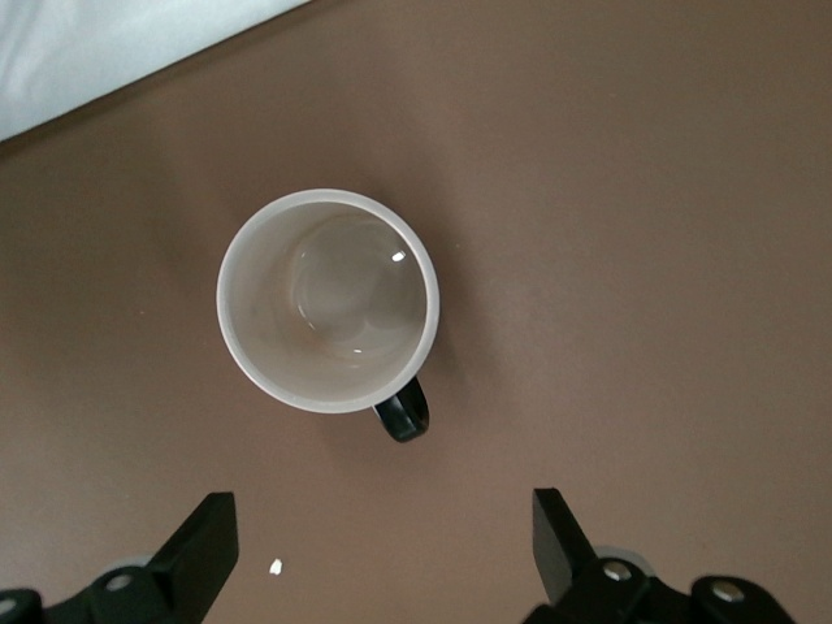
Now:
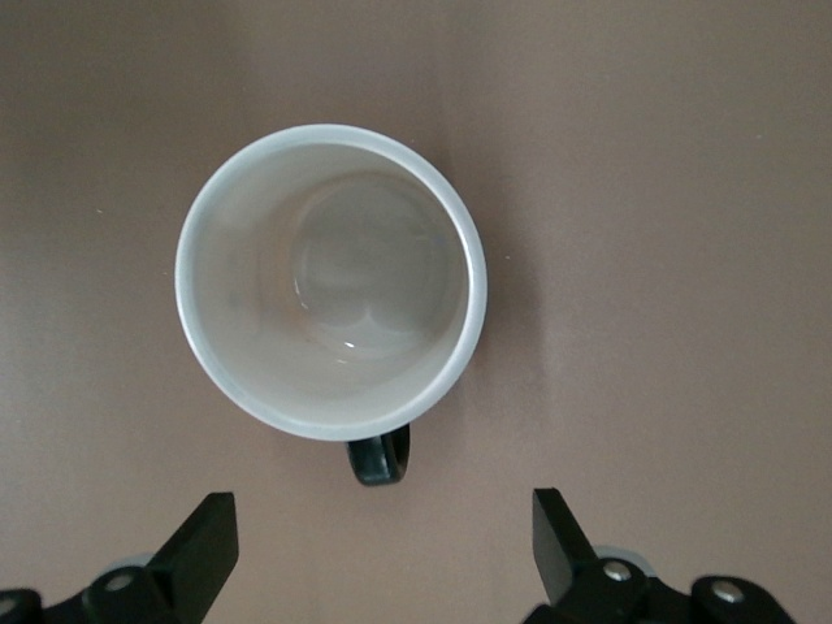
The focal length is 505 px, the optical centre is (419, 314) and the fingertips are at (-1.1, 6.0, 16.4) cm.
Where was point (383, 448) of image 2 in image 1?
[405, 411]
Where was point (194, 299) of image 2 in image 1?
[238, 341]
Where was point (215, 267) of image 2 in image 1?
[244, 315]
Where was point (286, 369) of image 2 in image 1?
[316, 376]
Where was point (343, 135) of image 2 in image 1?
[307, 197]
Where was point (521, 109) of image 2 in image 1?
[430, 133]
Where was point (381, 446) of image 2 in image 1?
[403, 410]
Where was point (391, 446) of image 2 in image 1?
[412, 409]
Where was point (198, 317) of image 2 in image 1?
[244, 353]
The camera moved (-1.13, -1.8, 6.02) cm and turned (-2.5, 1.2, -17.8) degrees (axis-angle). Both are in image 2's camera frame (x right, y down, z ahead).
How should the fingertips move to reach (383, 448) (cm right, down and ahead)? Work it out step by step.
Same point in image 1: (405, 411)
Lens distortion: small
Corrected for the turn = (405, 411) rotated by (2.5, -1.2, 17.8) degrees = (369, 378)
Disparity in y = 378 − 448 = -70 px
Pixels from centre = 378 − 314 = 64 px
Depth = (focal length × move down − pixels from centre × move ahead) / disparity = (505 × (-1.8) − 64 × 6.02) / (-70) = (-909 − 385.28) / (-70) = -1294.28 / (-70) = 18.5 cm
Right of the camera = (x − centre x) × depth / focal length = (383 − 419) × 18.5 / 505 = -1.3 cm
Down from the camera = (y − centre y) × depth / focal length = (448 − 314) × 18.5 / 505 = 4.9 cm
Offset = (right, down, depth) − fingertips = (-1.3, 4.9, 18.5) − (-1.1, 6.0, 16.4) = (-0.2, -1.1, 2.1) cm
Between the fingers? no
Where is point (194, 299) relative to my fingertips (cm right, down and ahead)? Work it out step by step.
Same point in image 1: (238, 341)
Lens distortion: small
Corrected for the turn = (238, 341) rotated by (2.5, -1.2, 17.8) degrees = (230, 261)
Disparity in y = 261 − 299 = -38 px
Pixels from centre = 261 − 314 = -53 px
Depth = (focal length × move down − pixels from centre × move ahead) / disparity = (505 × (-1.8) − (-53) × 6.02) / (-38) = (-909 − (-319.06)) / (-38) = -589.94 / (-38) = 15.5 cm
Right of the camera = (x − centre x) × depth / focal length = (194 − 419) × 15.5 / 505 = -6.9 cm
Down from the camera = (y − centre y) × depth / focal length = (299 − 314) × 15.5 / 505 = -0.5 cm
Offset = (right, down, depth) − fingertips = (-6.9, -0.5, 15.5) − (-1.1, 6.0, 16.4) = (-5.8, -6.5, -0.9) cm
Between the fingers? no
